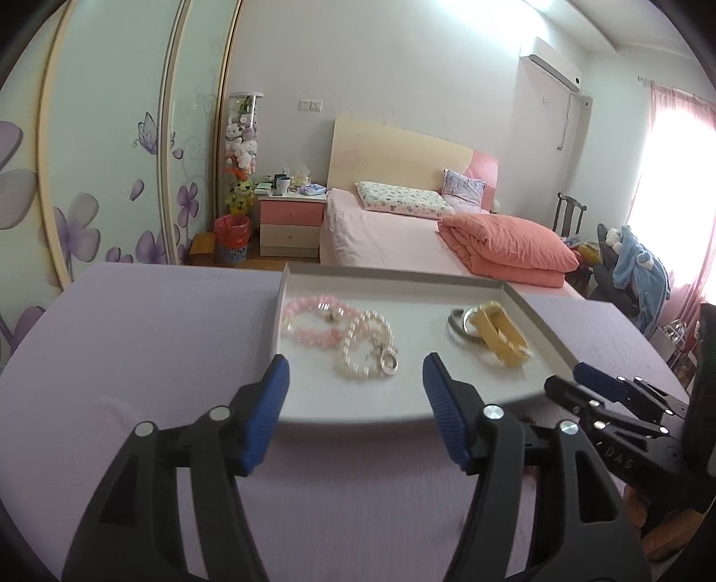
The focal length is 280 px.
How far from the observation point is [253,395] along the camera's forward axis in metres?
0.08

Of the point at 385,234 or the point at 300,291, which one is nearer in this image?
the point at 300,291

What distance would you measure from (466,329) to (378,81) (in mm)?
2107

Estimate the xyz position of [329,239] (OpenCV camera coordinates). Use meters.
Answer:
(-0.150, -0.288, 1.480)

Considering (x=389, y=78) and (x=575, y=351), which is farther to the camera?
(x=389, y=78)

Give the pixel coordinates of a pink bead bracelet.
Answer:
[313, 320]

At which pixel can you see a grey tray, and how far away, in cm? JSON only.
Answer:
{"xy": [403, 403], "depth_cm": 21.7}

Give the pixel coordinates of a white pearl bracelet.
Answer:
(365, 347)

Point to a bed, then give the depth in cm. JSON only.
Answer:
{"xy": [403, 233], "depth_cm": 146.7}

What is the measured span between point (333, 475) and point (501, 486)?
143 millimetres

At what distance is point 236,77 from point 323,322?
7.030ft

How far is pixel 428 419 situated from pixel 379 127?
6.883 feet

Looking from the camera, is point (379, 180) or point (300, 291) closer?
point (300, 291)

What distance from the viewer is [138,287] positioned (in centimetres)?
27.6

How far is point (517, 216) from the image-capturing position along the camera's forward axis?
245.9cm

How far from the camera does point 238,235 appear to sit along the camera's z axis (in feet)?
5.41

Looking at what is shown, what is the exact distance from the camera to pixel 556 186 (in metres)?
2.34

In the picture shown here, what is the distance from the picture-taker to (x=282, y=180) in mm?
1742

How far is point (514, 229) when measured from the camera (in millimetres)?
1176

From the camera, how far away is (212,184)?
5.724 ft

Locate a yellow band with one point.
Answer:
[501, 334]

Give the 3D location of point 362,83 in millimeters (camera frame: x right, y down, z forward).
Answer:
(42, -1559, 1630)

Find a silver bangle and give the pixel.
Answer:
(461, 329)
